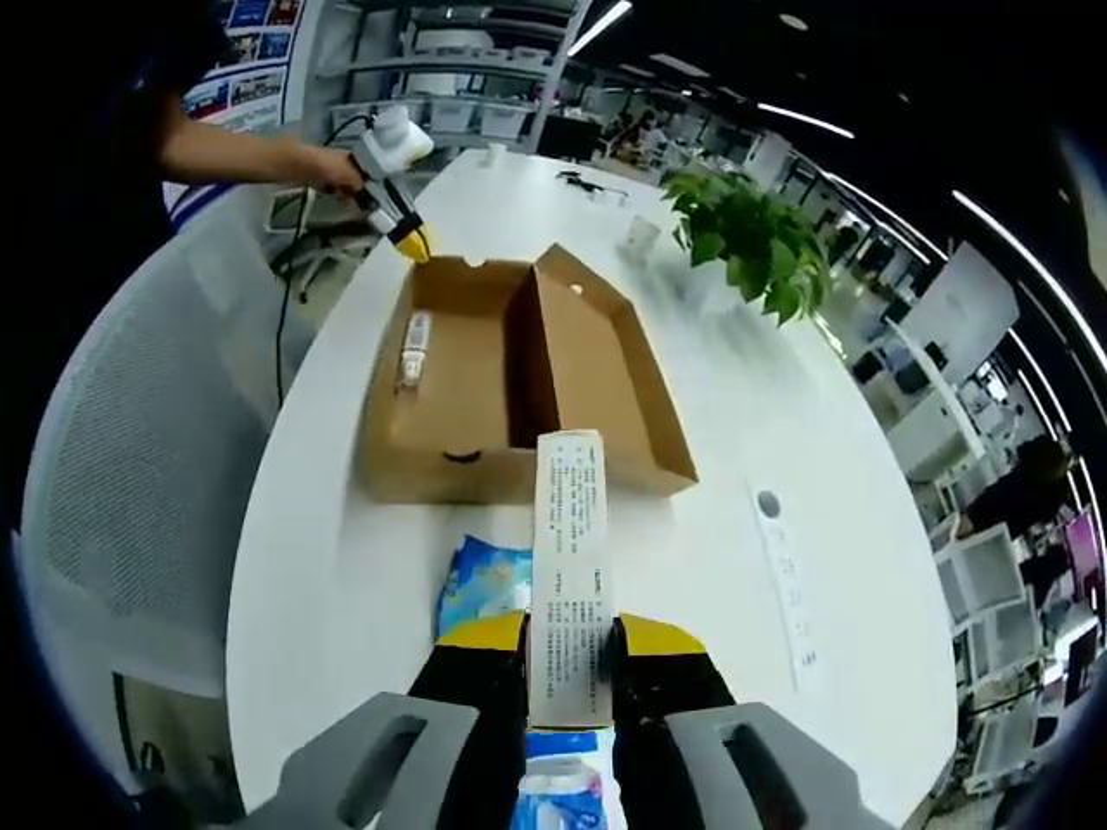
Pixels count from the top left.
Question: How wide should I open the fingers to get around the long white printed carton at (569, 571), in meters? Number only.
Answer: 0.026

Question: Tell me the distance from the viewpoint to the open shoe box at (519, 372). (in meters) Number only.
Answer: 0.421

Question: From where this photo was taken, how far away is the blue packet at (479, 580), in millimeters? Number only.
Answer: 252

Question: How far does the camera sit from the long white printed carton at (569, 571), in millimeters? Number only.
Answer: 116

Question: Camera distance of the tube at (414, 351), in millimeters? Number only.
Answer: 365

